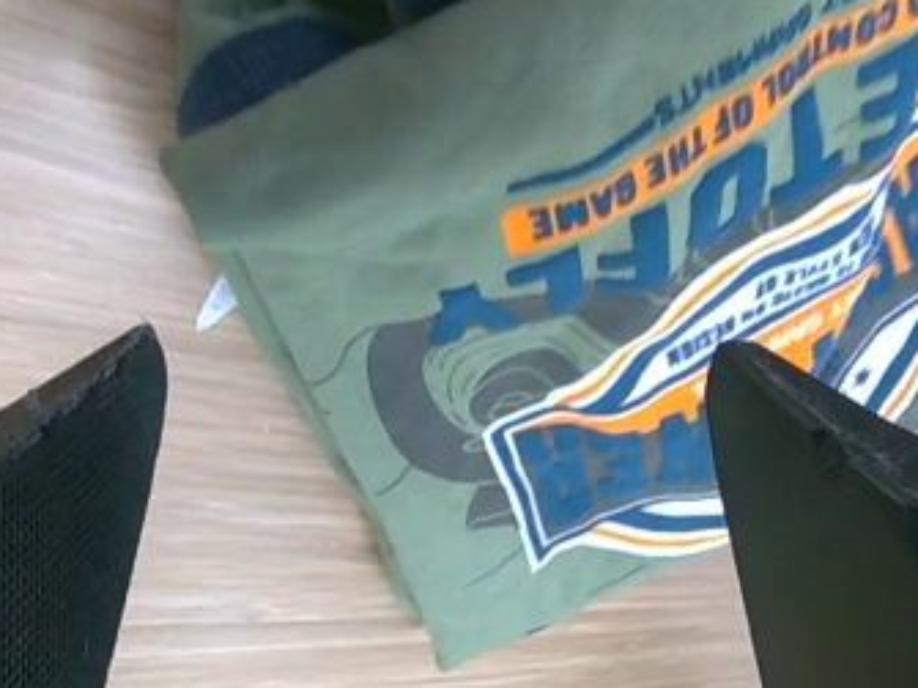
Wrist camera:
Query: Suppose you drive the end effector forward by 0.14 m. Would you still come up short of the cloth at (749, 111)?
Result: no
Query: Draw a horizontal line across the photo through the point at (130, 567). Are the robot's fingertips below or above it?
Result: The robot's fingertips appear above the point at (130, 567) in the photo.
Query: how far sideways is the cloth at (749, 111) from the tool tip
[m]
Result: Measured left/right from the fingertips, the cloth at (749, 111) sits 0.057 m right.
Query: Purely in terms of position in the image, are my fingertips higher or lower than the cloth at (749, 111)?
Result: In the image, the fingertips appear lower than the cloth at (749, 111).
